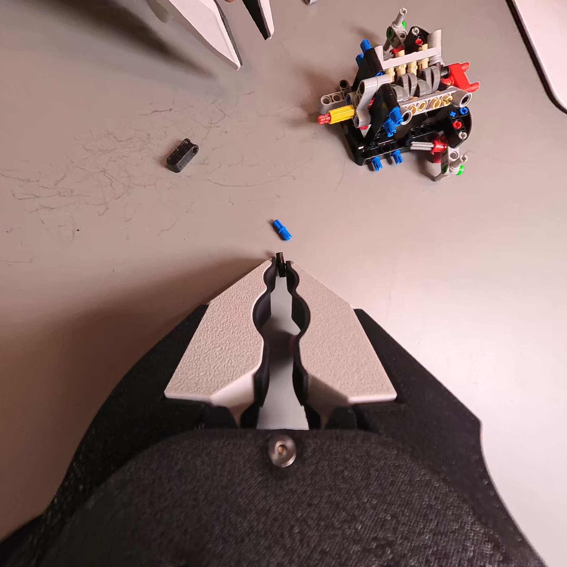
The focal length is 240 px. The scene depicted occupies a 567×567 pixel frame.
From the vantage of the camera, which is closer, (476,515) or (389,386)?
(476,515)

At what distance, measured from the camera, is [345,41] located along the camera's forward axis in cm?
18.6

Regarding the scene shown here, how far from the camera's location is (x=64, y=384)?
5.45 inches

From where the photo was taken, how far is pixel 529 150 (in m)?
0.188

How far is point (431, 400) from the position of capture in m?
0.063

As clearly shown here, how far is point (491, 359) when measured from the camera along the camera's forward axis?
0.163 meters

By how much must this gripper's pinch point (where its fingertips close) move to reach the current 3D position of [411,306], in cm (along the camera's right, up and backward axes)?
(8.8, -3.0, -1.1)

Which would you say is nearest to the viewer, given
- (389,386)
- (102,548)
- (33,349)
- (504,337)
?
(102,548)

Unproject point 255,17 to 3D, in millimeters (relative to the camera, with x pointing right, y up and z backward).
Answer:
(-17, 163, -146)

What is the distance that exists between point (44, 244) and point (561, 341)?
1.158ft

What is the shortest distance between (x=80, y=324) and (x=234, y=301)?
113mm

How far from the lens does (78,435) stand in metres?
0.136

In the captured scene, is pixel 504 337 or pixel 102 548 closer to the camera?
pixel 102 548

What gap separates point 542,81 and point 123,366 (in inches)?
15.08

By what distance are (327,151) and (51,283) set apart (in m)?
0.200

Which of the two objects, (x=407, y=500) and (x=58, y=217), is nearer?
(x=407, y=500)

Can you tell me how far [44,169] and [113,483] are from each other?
0.198m

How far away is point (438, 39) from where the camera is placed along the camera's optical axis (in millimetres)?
148

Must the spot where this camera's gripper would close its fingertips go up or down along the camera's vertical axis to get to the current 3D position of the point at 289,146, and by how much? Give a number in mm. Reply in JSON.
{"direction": "up", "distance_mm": 84}

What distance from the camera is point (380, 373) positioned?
0.070m

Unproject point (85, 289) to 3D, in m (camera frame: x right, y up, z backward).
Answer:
(-0.122, -0.004, -0.147)

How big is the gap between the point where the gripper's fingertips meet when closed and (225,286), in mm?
41

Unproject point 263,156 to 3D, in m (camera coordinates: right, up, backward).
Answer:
(-0.014, 0.090, -0.168)

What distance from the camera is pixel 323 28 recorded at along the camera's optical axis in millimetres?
186

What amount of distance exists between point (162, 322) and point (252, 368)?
0.102m

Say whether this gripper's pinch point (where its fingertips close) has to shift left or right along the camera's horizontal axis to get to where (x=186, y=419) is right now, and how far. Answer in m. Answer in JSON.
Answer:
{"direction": "left", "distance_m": 0.024}

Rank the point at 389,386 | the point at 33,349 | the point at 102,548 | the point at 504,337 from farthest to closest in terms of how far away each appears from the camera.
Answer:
the point at 504,337
the point at 33,349
the point at 389,386
the point at 102,548
